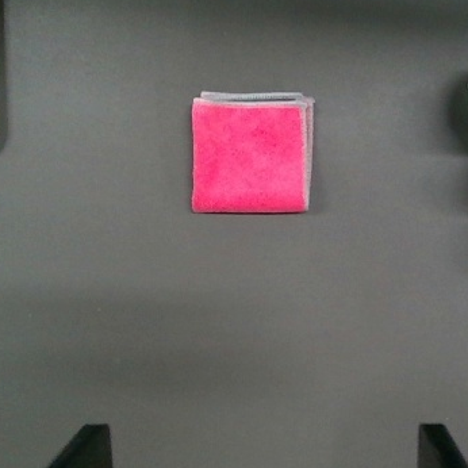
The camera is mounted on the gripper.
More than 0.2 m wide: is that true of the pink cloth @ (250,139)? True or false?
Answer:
false
